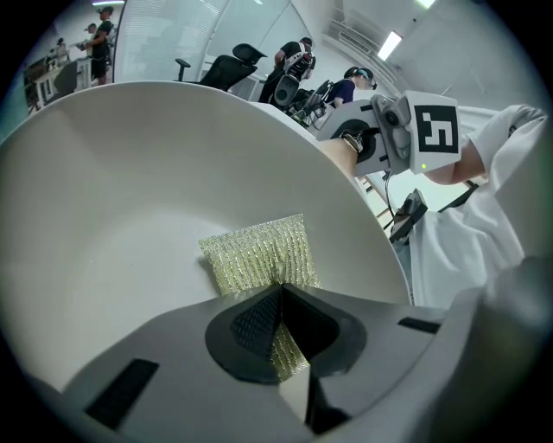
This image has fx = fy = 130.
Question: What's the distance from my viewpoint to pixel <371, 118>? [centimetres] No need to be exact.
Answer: 12 centimetres

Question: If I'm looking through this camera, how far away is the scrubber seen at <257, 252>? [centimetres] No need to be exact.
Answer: 12 centimetres

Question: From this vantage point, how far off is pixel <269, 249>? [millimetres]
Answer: 117 millimetres

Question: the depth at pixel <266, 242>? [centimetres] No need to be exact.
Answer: 12 centimetres

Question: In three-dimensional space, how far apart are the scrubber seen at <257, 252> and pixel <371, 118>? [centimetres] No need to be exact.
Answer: 21 centimetres

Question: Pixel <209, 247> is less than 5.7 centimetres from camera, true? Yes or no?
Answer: no

